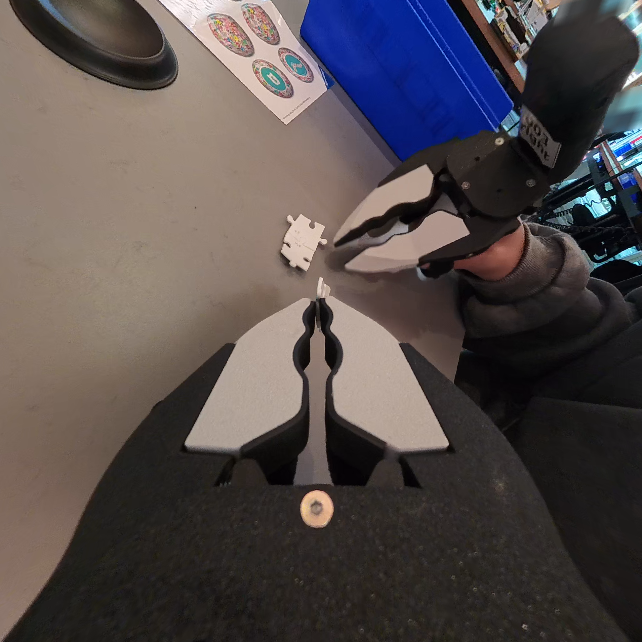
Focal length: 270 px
Estimate depth: the black dish at <92, 36>. In millimeters, please.
173

Estimate depth: the blue bin at <400, 75>. In millimeters, please.
313

Estimate depth: the spot at pixel <407, 203>. In millimeters, please.
212

Estimate depth: the spot at pixel <413, 122>. In millimeters, please.
339

